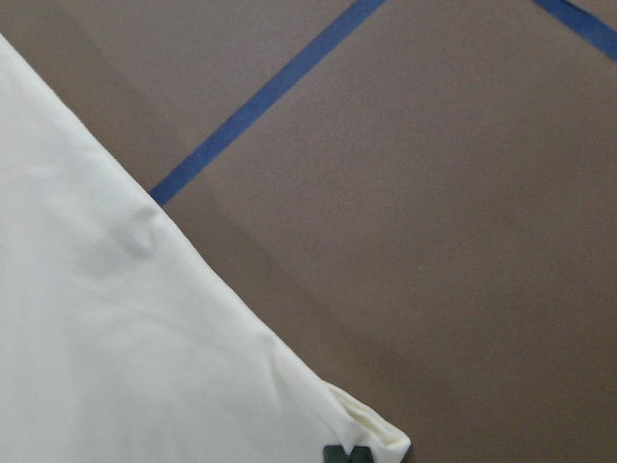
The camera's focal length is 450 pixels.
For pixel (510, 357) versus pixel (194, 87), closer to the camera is pixel (510, 357).
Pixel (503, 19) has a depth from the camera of 0.186 m.
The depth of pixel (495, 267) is 0.168 m.
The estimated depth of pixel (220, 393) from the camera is 0.172 m.
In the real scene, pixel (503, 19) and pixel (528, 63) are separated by 0.023 m, point to point.
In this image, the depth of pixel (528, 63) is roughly 0.180 m.
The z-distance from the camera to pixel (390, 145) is 0.186 m.
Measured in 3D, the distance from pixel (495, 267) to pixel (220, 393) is 0.115 m.
